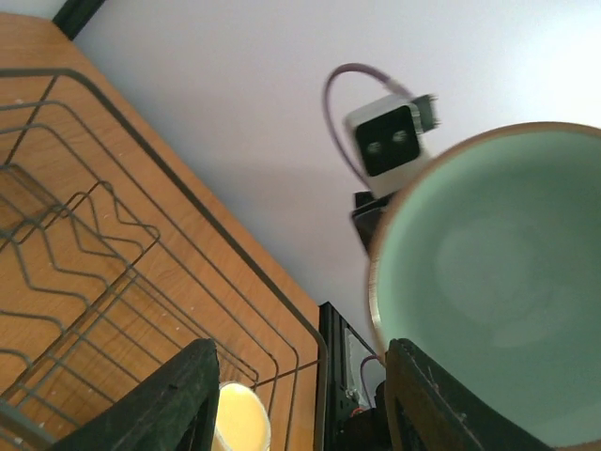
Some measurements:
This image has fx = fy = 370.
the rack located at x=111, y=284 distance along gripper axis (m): 0.25
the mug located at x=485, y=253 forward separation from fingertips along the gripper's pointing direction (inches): 3
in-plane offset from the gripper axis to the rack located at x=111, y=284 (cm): 20 to the left, then 15 down
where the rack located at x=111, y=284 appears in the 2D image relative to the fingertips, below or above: above
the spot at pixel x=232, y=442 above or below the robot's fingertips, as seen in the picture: below
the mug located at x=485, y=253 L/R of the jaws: right
